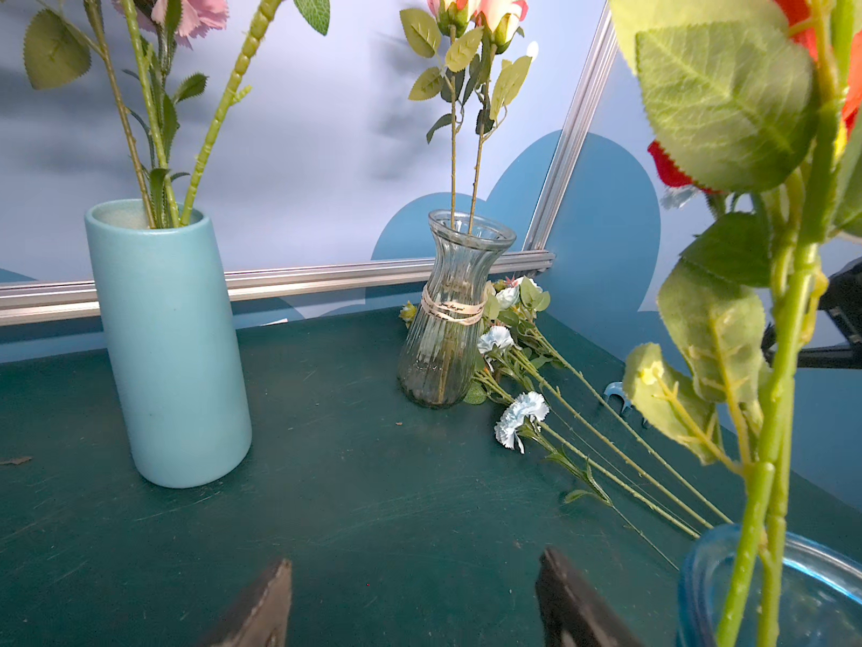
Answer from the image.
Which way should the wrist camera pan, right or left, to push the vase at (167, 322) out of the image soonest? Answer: right
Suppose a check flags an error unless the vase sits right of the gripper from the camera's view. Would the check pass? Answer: no
